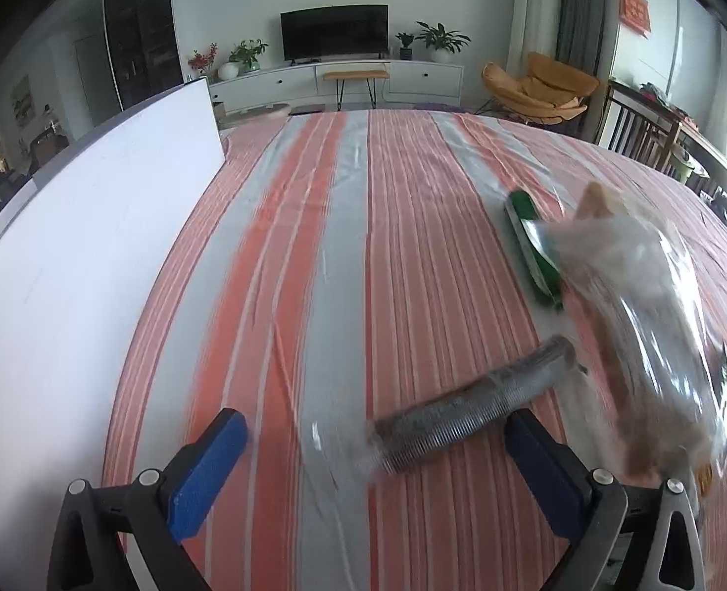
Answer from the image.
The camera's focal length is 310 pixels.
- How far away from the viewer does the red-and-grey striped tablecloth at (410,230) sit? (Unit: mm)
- approx. 184 millimeters
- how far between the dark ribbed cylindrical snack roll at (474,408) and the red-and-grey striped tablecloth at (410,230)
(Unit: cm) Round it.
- approx. 12 centimeters
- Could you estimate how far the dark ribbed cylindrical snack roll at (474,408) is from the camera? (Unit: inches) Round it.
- approx. 4 inches
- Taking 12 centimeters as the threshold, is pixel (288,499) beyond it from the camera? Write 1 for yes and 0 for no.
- 0
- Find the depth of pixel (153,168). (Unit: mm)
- approx. 149 millimeters
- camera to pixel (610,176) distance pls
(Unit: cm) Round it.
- approx. 29 centimeters
